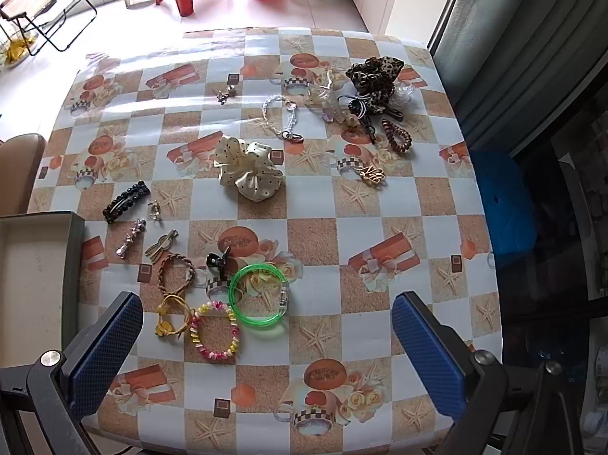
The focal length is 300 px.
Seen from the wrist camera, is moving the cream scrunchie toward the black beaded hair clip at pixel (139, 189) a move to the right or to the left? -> left
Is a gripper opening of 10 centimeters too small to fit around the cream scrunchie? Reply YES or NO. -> NO
